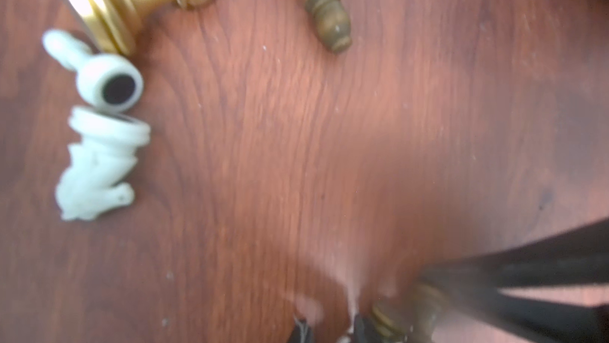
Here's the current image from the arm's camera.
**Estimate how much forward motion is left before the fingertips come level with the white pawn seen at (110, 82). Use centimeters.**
1.3 cm

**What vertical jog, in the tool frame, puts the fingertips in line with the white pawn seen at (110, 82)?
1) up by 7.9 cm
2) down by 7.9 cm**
1

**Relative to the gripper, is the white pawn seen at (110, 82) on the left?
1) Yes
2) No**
1

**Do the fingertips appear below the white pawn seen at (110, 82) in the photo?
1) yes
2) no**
1

